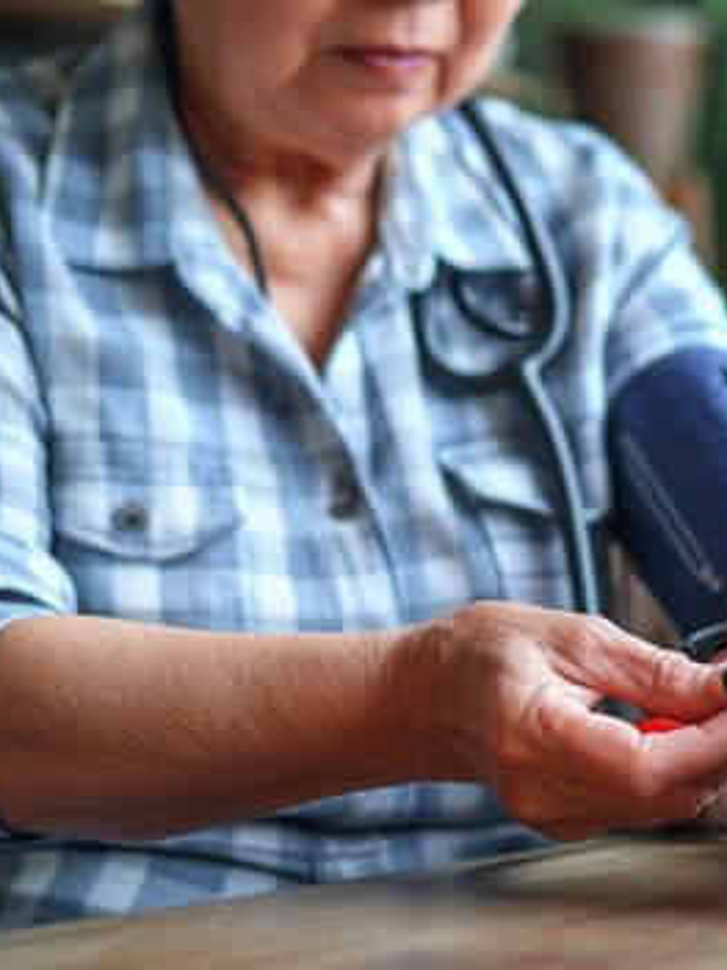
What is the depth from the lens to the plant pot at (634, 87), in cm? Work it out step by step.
Edges: (663, 9), (662, 187)
Physical size parallel to the image plane: about 21.2 cm
Apparent size = sqrt((663 - 662)^2 + (187 - 9)^2) = 178 px
Focal length: about 2200 px
Depth = focal length * physical size / apparent size = 2200 * 21.2 / 178 = 262.0 cm
